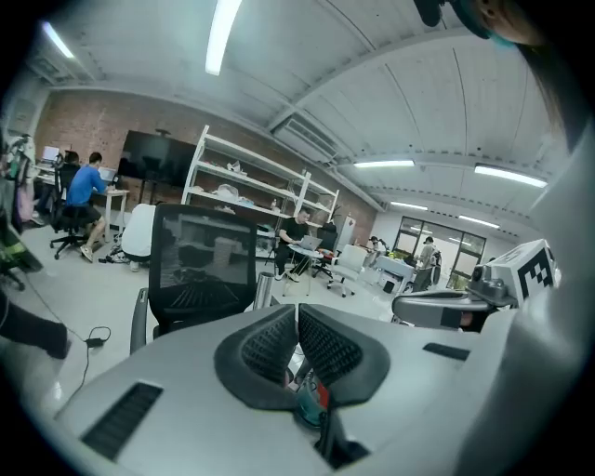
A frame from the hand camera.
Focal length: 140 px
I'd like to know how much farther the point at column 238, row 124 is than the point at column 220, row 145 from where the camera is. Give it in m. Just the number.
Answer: 0.38
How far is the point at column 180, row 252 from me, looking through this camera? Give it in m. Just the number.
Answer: 0.50
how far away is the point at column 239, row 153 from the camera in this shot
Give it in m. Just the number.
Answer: 2.23
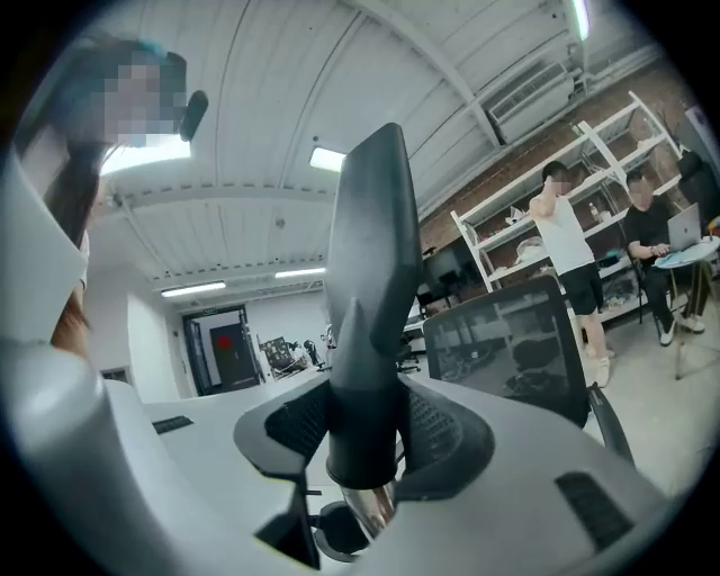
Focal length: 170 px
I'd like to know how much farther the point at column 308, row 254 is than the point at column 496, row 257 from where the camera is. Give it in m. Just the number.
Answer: 1.67
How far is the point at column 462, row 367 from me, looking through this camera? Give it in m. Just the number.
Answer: 0.51
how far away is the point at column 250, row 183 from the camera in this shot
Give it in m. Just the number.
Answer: 1.62
